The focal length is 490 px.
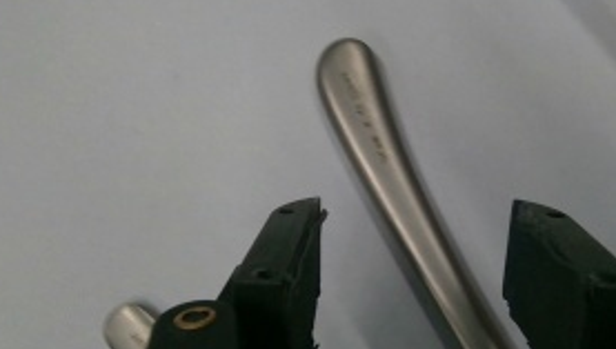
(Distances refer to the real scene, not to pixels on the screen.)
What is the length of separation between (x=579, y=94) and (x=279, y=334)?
107 mm

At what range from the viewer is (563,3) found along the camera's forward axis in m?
0.14

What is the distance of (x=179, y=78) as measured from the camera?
0.15m

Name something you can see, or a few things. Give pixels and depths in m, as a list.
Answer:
- steel handle (396,183): 0.128 m

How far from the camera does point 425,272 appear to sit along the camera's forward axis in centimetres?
12.0

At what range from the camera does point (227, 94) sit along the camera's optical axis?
146mm

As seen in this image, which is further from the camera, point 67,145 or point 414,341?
point 67,145

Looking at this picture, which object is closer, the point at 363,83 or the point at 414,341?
the point at 414,341

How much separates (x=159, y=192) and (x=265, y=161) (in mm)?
31

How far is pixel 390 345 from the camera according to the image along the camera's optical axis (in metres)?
0.12

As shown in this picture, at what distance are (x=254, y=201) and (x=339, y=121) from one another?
3.2cm

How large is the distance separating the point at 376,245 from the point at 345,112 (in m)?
0.04

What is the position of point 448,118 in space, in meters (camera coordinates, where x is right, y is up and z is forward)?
(0.039, 0.015, 0.131)

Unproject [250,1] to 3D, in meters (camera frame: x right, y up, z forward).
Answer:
(-0.017, 0.053, 0.154)

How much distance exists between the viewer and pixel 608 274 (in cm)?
6.5

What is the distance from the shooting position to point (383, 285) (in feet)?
0.40

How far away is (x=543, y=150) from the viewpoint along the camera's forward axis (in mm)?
123

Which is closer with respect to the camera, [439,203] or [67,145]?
[439,203]
